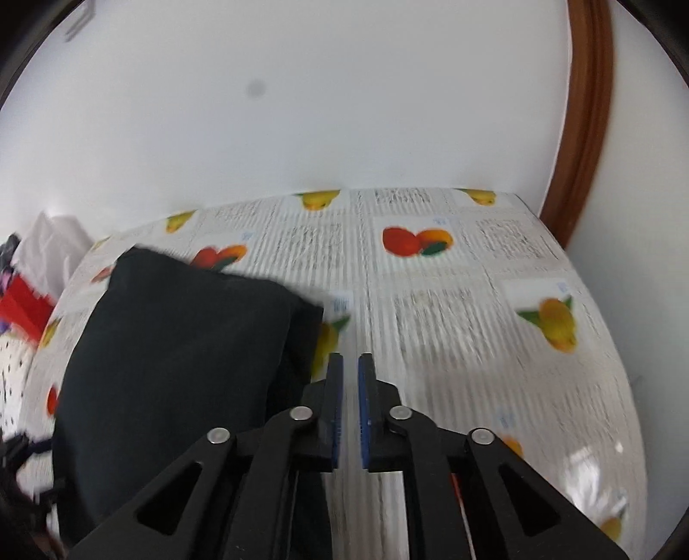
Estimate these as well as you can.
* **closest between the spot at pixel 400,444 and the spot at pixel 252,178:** The spot at pixel 400,444
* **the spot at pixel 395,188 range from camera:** 37 cm
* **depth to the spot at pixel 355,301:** 24 cm
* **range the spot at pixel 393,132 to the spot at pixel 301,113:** 13 cm
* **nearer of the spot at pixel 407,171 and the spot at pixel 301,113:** The spot at pixel 301,113
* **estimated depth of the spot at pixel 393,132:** 31 cm
